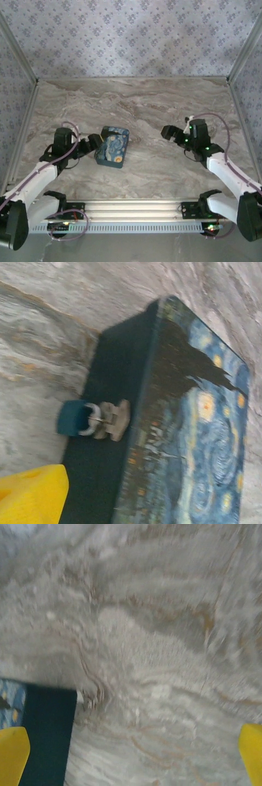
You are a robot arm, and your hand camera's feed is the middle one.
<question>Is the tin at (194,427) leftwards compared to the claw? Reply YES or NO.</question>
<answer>NO</answer>
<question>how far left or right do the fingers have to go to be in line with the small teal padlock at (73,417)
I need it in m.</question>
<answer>0.060 metres to the left</answer>
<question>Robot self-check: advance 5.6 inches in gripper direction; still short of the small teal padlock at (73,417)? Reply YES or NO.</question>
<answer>NO</answer>
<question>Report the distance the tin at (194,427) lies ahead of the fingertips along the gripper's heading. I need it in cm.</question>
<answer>Roughly 5.7 centimetres</answer>
